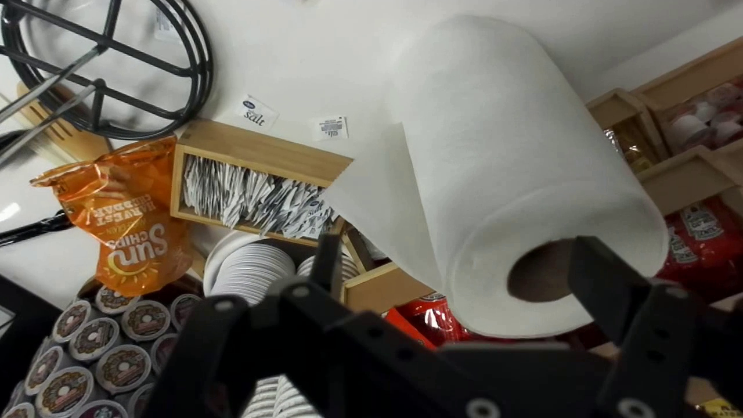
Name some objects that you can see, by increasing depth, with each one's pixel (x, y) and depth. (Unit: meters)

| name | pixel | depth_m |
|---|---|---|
| black wire rack | [77, 100] | 0.342 |
| coffee pod | [67, 390] | 0.420 |
| orange chip bag | [121, 198] | 0.425 |
| coffee pod | [726, 93] | 0.426 |
| coffee pod | [704, 111] | 0.428 |
| wooden box | [256, 151] | 0.432 |
| coffee pod | [18, 396] | 0.435 |
| coffee pod | [54, 359] | 0.450 |
| coffee pod | [123, 368] | 0.454 |
| coffee pod | [98, 335] | 0.470 |
| coffee pod | [162, 348] | 0.495 |
| coffee pod | [72, 318] | 0.496 |
| coffee pod | [146, 320] | 0.504 |
| coffee pod | [108, 301] | 0.512 |
| coffee pod | [182, 306] | 0.546 |

